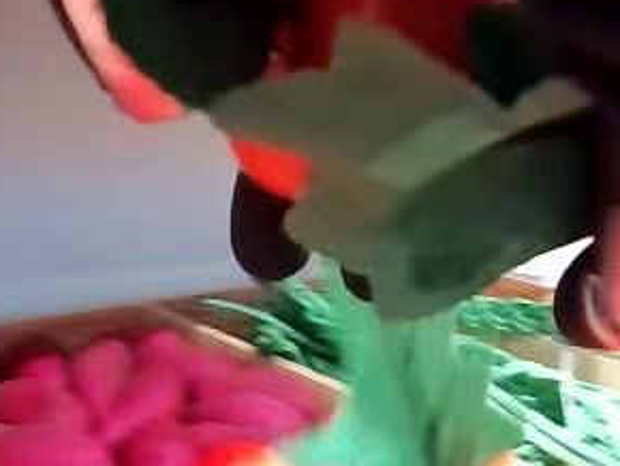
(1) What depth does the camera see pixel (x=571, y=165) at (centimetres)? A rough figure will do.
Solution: Approximately 8 centimetres.
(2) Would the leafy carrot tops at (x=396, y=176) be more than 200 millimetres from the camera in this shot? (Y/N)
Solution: N
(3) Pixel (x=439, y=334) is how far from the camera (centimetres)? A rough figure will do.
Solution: Depth: 17 centimetres.
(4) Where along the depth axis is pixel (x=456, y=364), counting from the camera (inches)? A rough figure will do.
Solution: I'd estimate 7 inches.
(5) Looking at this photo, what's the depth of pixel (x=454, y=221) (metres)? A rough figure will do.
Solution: Approximately 0.09 metres.
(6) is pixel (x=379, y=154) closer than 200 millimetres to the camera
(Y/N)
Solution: Y
